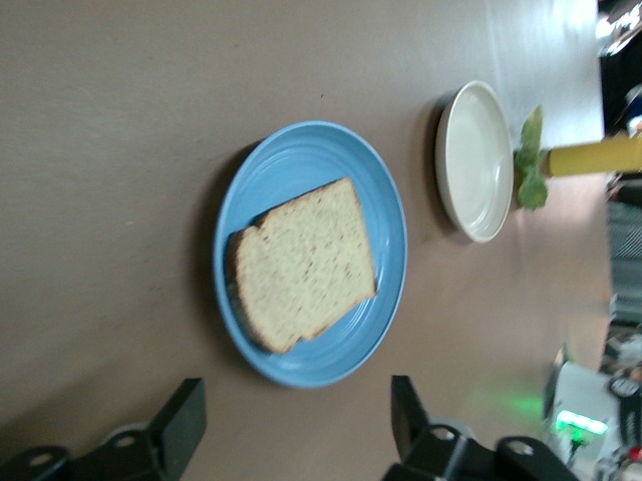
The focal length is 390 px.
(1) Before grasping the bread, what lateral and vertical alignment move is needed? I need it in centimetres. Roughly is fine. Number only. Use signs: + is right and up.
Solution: (-1, 4)
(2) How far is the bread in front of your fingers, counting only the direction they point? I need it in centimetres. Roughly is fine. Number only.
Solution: 13
